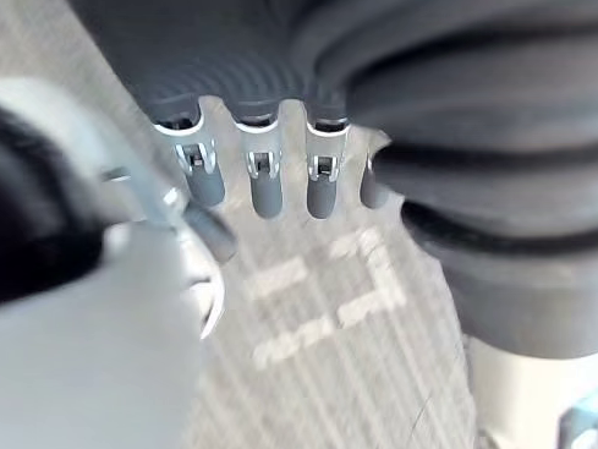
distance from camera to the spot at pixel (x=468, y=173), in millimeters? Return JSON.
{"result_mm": 61}
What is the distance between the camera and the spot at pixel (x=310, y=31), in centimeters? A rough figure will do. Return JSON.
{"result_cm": 6}
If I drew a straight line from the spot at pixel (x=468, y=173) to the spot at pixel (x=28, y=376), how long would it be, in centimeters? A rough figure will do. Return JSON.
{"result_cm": 13}
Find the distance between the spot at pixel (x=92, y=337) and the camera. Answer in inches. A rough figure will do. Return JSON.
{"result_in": 6}
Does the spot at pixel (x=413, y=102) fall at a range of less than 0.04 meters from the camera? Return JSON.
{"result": false}
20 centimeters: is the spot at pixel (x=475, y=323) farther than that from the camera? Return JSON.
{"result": false}
